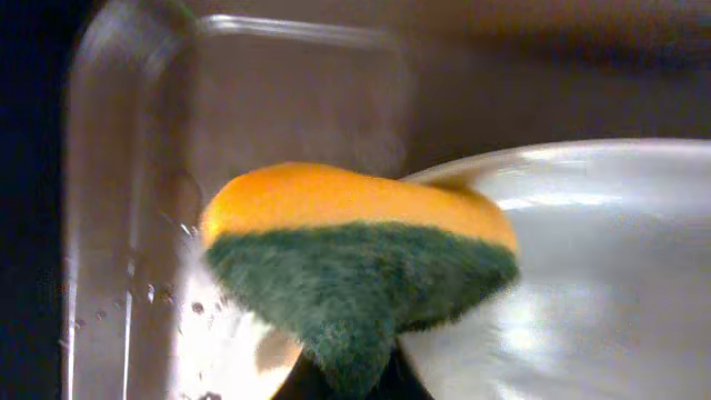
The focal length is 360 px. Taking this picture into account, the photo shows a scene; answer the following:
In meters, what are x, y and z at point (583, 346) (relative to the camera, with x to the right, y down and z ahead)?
(0.059, 0.038, 0.092)

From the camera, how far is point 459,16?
94 millimetres

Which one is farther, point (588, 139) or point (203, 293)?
point (203, 293)

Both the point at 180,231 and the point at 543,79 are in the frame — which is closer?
the point at 543,79

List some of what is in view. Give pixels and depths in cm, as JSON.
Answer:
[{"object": "blurry sponge", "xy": [356, 267], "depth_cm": 6.1}]

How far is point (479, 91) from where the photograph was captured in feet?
0.32

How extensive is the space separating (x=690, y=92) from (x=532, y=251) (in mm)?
52

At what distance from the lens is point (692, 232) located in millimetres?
85

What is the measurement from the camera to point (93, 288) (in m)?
0.14

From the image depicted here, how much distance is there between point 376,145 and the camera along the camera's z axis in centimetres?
10.6

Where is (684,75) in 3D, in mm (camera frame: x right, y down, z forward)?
(78, -30, 85)

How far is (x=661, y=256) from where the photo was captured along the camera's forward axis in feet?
0.28

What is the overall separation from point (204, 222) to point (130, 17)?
68 millimetres

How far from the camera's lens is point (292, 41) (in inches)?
4.27

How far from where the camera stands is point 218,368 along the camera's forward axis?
0.13 m

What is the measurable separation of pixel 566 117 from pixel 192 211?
0.12 m

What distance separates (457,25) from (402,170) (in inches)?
1.63
